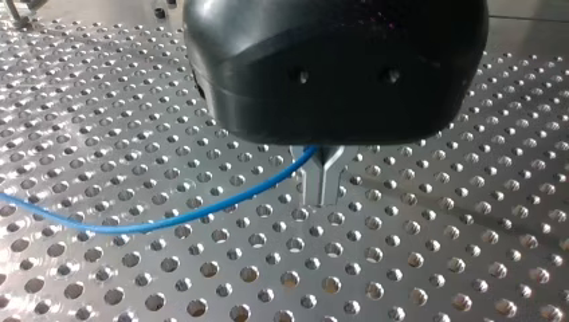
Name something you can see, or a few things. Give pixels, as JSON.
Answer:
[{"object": "blue cable", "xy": [167, 223]}]

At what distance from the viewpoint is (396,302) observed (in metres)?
0.190

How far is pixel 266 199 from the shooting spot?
232 millimetres

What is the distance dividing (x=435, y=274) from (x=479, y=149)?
101mm

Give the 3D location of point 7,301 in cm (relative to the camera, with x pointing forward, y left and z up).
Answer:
(19.0, 13.1, -6.1)

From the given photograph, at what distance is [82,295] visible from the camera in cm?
19.2

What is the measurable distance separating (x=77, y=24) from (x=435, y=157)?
33.2 cm

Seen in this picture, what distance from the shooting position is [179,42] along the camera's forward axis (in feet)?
1.155

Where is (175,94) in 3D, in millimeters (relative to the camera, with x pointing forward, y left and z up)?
(301, 83, 56)

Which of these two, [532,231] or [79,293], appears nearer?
[79,293]

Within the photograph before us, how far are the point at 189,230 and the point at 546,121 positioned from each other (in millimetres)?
246

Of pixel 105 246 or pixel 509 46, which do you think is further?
pixel 509 46

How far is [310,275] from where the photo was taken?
0.653ft

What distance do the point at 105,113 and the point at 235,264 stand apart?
0.514 ft

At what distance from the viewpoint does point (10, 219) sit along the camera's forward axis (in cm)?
22.2

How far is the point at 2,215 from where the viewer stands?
22.5cm

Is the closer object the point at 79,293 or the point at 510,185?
the point at 79,293

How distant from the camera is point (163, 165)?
0.250 meters
